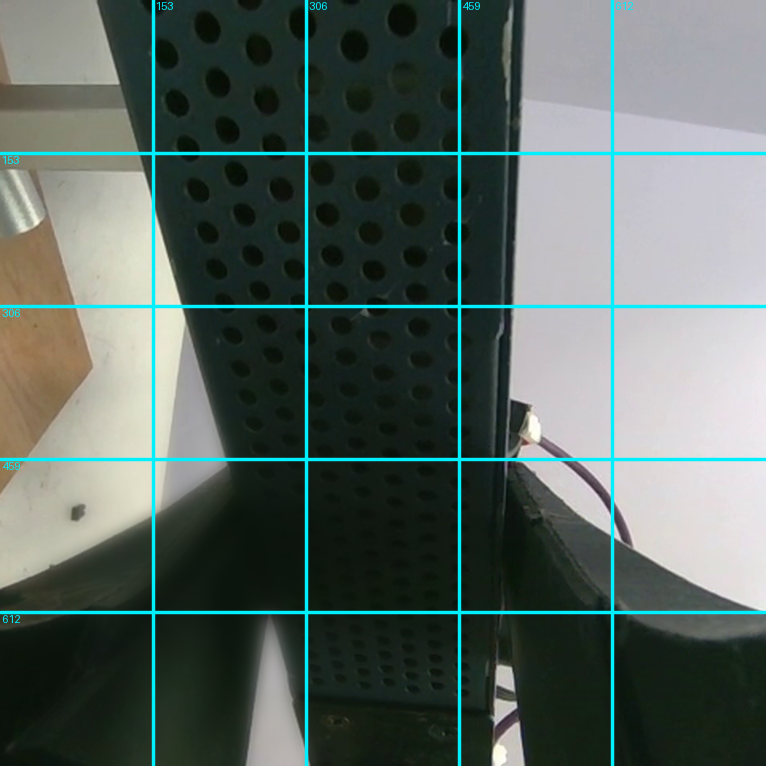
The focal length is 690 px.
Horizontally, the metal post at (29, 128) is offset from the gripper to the left.
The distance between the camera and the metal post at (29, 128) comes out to 303 mm.
